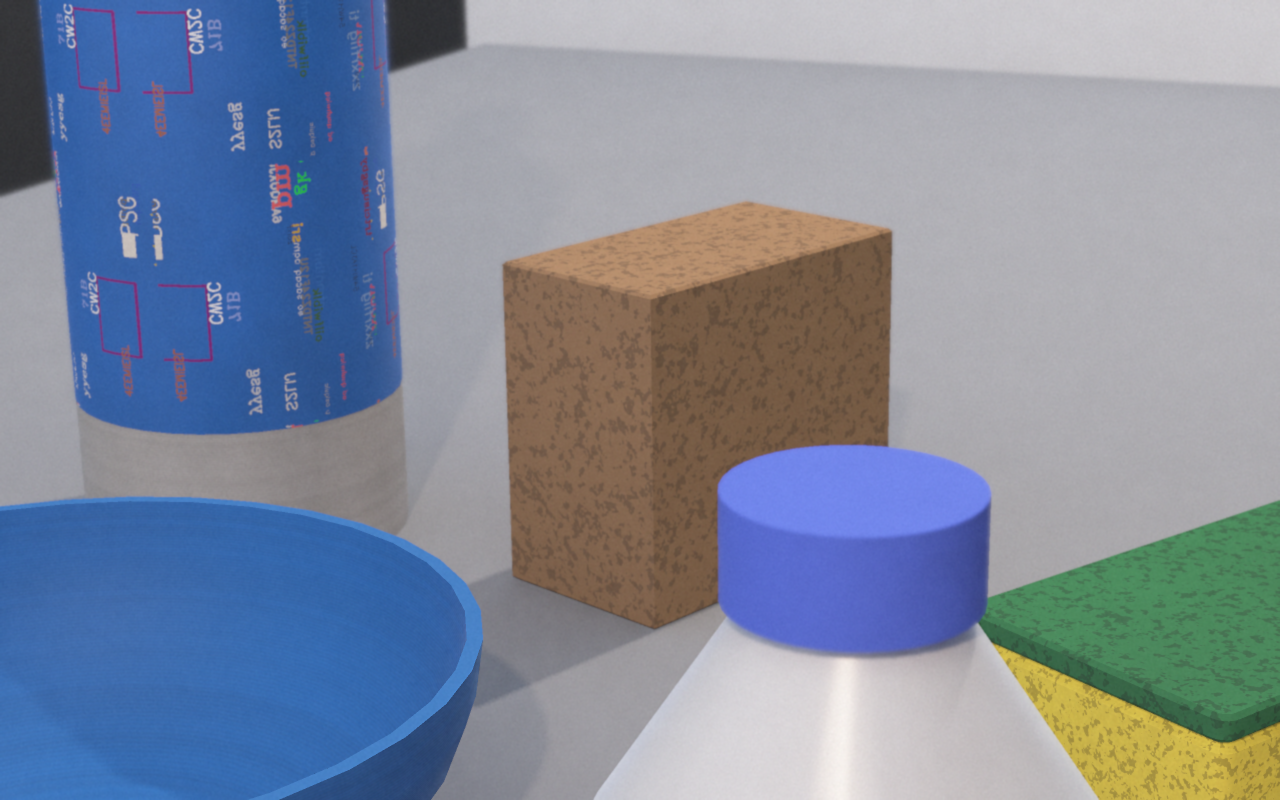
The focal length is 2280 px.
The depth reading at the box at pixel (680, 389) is 0.55 m.
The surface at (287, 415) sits 0.58 m from the camera.
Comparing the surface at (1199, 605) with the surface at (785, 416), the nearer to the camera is the surface at (1199, 605).
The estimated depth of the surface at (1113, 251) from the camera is 0.92 m.
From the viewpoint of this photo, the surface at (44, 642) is 0.49 m away.
